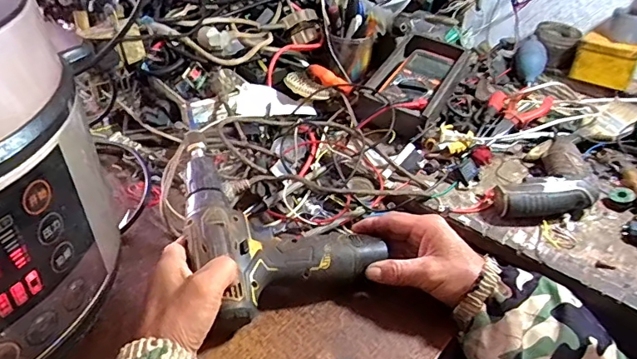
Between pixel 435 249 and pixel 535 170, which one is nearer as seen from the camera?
pixel 435 249

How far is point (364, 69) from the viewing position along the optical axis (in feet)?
2.895

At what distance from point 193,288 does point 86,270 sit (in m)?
0.077

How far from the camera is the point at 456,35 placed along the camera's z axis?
3.296 feet

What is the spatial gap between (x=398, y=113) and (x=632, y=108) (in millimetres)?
409

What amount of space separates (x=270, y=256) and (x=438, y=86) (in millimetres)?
424

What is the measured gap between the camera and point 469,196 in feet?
1.982

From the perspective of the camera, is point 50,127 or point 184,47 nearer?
point 50,127

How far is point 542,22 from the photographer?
1.086m

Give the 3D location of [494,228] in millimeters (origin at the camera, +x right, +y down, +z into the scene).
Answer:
(209, 58, 554)

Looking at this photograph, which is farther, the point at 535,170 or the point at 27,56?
the point at 535,170

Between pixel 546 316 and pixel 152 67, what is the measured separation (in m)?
0.664

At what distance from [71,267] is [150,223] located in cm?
22.8

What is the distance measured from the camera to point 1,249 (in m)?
0.265

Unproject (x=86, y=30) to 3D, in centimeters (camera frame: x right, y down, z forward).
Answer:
(-31.6, -20.3, 64.3)

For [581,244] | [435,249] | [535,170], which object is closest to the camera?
[435,249]

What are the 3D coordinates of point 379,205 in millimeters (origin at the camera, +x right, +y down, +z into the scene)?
(79, 33, 607)

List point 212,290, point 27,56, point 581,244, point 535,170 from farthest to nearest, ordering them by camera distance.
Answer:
point 535,170, point 581,244, point 212,290, point 27,56

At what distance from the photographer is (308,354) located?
43.5cm

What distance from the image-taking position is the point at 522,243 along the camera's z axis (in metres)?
0.535

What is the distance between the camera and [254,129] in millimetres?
702

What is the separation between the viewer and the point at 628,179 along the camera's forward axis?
65.0cm

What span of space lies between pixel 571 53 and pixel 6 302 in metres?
1.007
